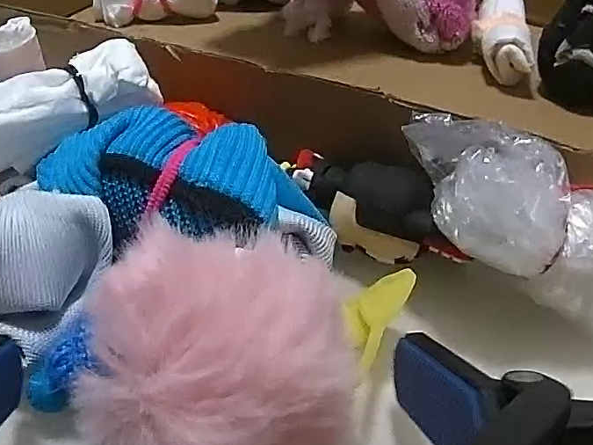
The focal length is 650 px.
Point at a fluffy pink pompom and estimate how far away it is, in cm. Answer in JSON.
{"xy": [228, 380], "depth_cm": 11.4}
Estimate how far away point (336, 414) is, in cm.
11.8
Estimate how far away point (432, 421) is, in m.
0.11
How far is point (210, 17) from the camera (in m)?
0.36
